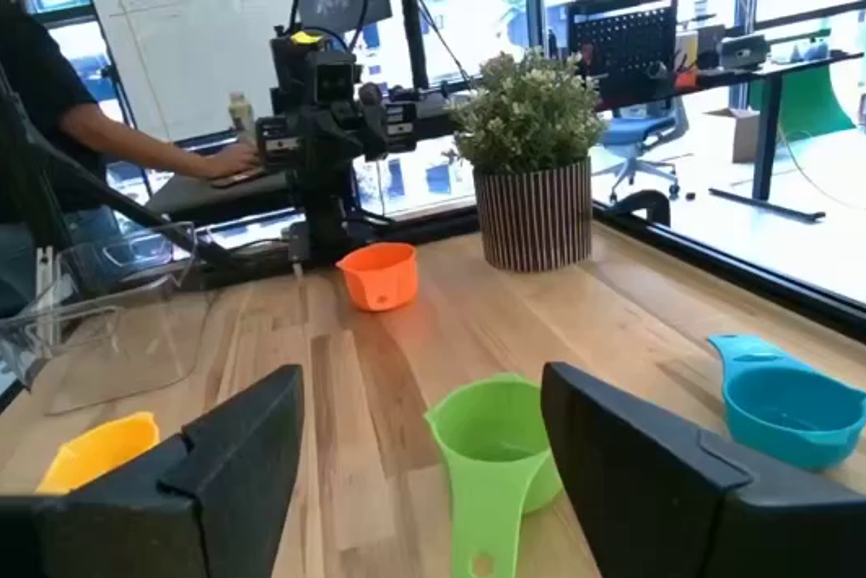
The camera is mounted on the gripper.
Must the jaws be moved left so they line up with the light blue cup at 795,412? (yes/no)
no
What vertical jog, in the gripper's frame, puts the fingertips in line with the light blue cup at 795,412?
0.119 m down
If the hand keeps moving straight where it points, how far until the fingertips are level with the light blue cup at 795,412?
0.173 m
